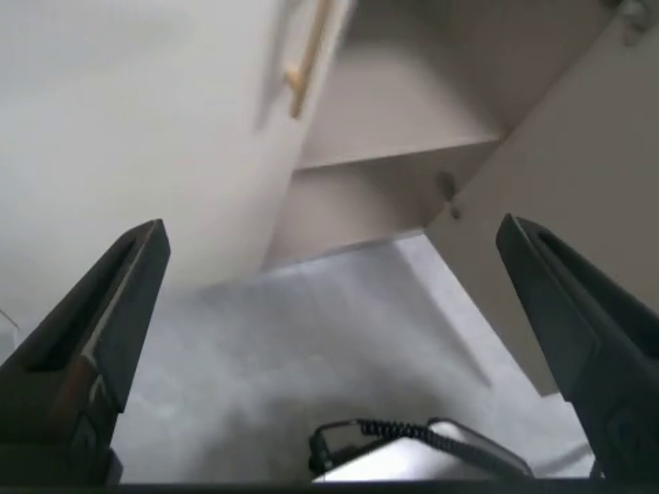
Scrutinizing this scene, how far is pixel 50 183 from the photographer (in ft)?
1.39

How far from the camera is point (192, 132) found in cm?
43.8

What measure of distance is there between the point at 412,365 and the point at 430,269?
0.25 m

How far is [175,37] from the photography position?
1.096ft

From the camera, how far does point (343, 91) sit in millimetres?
684

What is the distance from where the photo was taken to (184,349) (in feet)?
2.77

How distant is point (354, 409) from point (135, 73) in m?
0.75

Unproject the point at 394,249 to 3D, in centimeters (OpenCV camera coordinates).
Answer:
(15.6, 0.5, 110.7)

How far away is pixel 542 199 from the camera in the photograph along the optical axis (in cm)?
74.5

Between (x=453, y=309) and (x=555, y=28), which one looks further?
(x=453, y=309)

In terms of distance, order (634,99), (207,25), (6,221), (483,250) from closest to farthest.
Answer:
(207,25) < (6,221) < (634,99) < (483,250)

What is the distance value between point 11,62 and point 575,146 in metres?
0.69

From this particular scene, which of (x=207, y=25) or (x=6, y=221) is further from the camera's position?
(x=6, y=221)

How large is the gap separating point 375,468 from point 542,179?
20.02 inches

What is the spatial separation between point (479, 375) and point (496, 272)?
28.5 cm

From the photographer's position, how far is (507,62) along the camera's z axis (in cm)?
72.4

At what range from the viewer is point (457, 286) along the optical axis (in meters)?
1.11

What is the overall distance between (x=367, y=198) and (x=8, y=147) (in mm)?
716

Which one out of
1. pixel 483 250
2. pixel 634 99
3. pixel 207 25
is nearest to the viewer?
pixel 207 25

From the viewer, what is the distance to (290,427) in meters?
0.84

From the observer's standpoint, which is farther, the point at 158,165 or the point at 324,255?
the point at 324,255

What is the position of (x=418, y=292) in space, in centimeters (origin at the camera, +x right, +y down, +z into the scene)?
(20.6, 10.8, 106.7)

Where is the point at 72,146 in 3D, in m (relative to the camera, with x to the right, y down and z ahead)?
(-0.234, -0.092, 0.393)
